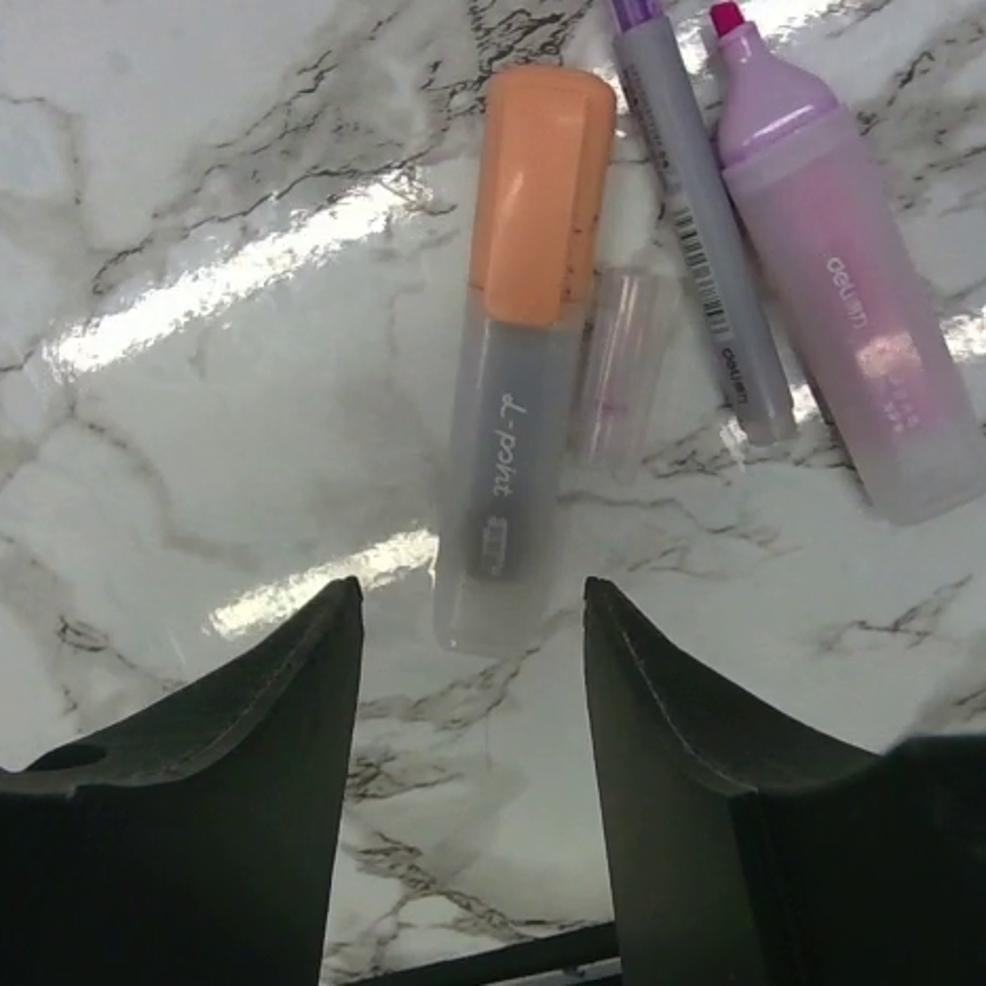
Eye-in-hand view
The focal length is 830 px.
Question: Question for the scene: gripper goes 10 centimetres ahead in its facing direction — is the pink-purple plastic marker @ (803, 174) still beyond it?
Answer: No.

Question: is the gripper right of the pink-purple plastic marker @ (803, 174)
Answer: No.

